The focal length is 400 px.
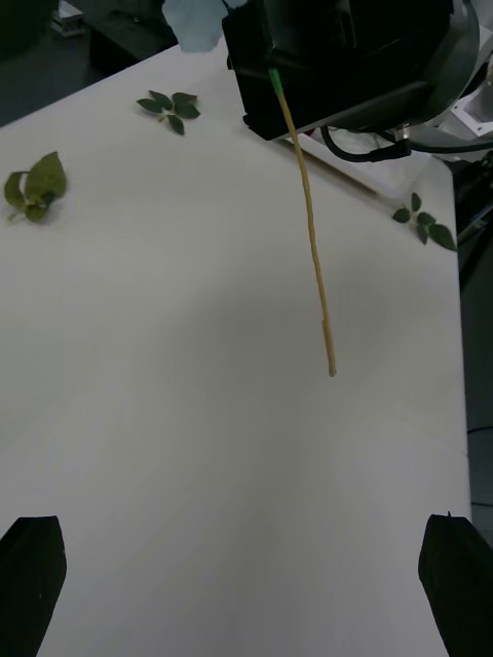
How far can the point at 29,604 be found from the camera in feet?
0.280

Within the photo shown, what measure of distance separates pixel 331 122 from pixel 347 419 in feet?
1.090

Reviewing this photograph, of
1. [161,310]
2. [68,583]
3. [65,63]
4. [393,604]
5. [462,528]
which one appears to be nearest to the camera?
[462,528]

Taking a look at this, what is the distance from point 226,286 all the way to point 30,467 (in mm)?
294

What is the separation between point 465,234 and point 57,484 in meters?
1.199

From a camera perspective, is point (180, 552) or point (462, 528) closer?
point (462, 528)

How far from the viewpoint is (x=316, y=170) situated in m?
0.781

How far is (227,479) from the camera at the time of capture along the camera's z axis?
1.215 feet

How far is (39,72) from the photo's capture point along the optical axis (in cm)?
191.9

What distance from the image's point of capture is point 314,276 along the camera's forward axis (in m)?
0.589

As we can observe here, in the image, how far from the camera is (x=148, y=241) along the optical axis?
1.658 feet

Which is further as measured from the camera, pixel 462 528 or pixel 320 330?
pixel 320 330

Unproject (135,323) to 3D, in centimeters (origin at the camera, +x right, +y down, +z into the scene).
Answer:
(-11.6, -0.5, 43.0)

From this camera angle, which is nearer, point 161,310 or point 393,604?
point 393,604

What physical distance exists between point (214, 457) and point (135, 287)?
208 mm

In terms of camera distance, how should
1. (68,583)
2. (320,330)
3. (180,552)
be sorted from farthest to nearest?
(320,330)
(180,552)
(68,583)

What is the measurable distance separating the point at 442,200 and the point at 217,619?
3.086 feet

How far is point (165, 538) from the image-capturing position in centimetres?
32.4

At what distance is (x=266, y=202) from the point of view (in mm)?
653

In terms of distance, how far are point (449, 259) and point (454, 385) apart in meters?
0.319

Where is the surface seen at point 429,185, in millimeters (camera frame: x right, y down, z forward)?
(441, -342, 951)

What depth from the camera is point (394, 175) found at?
0.843m

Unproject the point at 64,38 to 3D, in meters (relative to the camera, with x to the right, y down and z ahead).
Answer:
(-0.988, -1.598, 2.186)
